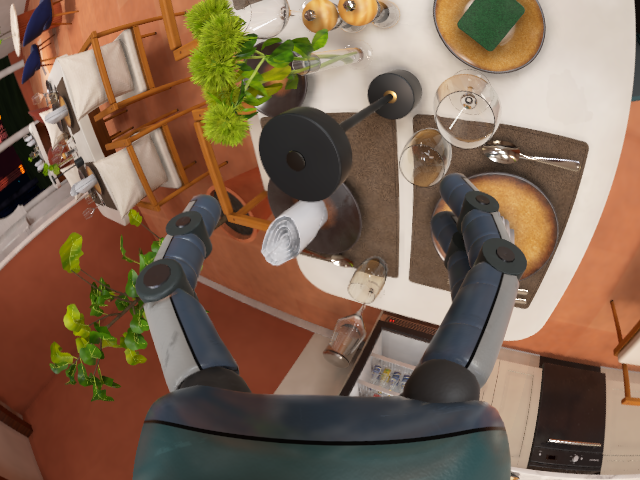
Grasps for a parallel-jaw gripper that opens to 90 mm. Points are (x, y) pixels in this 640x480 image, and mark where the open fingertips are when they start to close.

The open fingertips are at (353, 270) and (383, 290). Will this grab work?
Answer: Yes

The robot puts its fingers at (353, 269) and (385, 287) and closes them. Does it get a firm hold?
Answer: Yes

